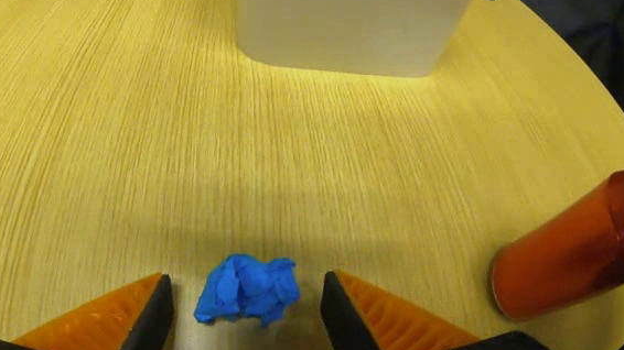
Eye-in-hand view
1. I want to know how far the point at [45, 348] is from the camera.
7.2 centimetres
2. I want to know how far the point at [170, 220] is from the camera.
16.0 centimetres
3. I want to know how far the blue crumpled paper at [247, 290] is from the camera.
13.7 centimetres
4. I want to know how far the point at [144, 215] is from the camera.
15.8 centimetres
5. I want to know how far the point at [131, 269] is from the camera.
14.3 centimetres
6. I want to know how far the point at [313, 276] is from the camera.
16.3 centimetres
